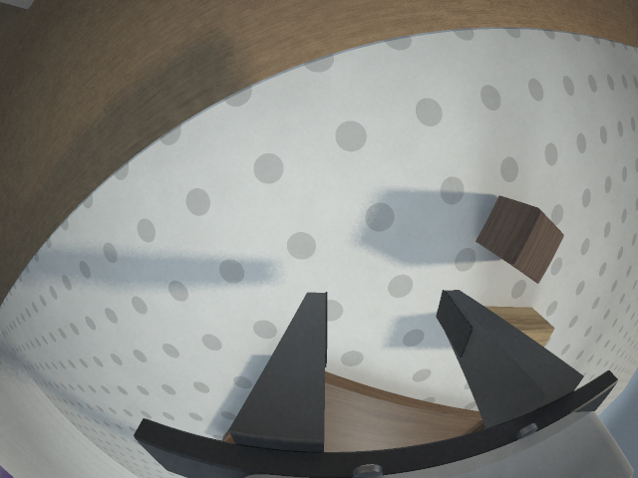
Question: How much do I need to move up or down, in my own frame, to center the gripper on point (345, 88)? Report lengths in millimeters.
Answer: up: 90 mm

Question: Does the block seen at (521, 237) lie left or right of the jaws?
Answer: right

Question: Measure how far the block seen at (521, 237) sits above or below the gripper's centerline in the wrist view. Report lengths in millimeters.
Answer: up: 28 mm

